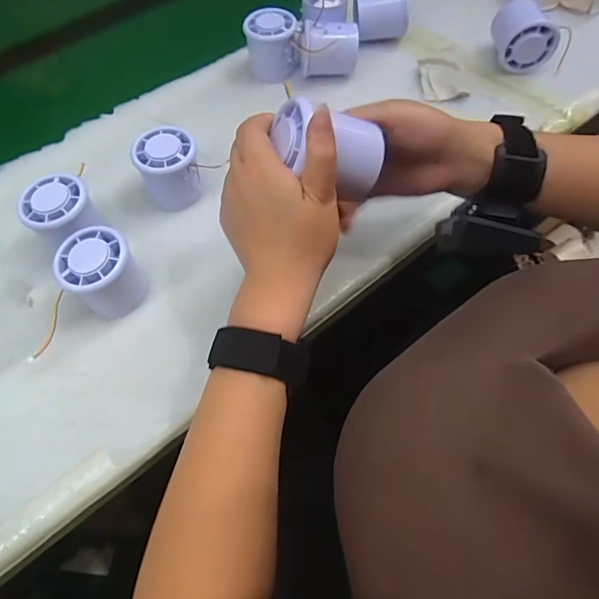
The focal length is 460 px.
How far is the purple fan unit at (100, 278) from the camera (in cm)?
36.2
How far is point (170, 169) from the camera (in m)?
0.391
